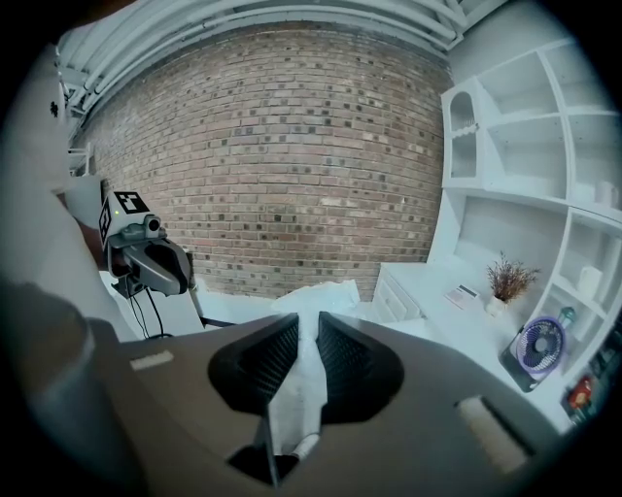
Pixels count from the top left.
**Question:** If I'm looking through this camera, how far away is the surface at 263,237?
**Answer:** I'd estimate 0.916 m.

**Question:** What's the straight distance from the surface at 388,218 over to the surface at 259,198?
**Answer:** I get 0.828 m.

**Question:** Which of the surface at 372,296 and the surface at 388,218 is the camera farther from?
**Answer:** Probably the surface at 372,296.

